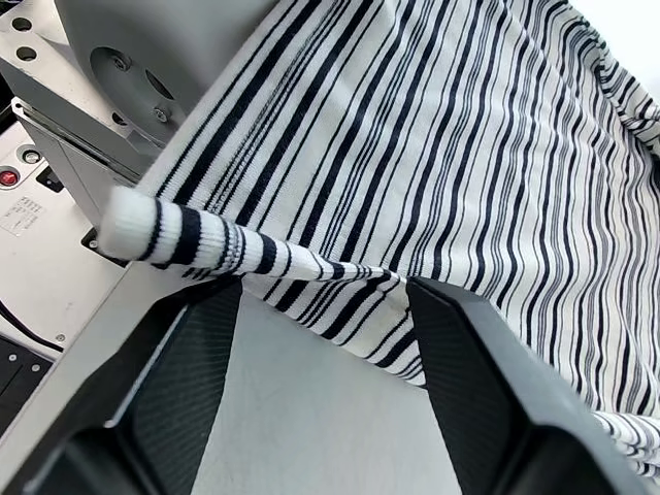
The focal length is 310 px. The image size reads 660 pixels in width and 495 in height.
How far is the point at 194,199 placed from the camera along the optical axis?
3.56 inches

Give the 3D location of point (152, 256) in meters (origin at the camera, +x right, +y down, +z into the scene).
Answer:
(-0.037, -0.002, 0.065)

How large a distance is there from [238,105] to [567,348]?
0.182 m

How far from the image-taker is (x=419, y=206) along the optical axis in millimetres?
125

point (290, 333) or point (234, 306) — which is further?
point (290, 333)

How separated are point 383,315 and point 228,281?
0.061 m

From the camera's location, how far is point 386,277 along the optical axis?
11.3cm

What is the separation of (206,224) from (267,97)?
0.061 metres

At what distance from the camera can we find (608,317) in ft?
0.553

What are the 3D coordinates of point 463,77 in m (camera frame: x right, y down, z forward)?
(0.067, -0.092, 0.156)

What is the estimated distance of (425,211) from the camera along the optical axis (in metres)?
0.126

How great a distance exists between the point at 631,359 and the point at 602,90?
0.616 ft

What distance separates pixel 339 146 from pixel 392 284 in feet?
0.180

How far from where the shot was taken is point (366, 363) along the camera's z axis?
135 mm

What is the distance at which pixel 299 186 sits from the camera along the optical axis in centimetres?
10.8

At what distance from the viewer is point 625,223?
0.192 metres

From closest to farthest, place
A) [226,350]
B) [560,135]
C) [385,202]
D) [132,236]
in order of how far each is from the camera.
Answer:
[132,236], [226,350], [385,202], [560,135]

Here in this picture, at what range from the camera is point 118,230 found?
0.198ft

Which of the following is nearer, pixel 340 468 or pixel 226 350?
pixel 226 350

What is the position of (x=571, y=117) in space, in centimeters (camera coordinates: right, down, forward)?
(15.0, -9.0, 19.2)

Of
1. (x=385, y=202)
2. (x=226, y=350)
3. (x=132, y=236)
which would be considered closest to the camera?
(x=132, y=236)

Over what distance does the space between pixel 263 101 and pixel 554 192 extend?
0.156 metres
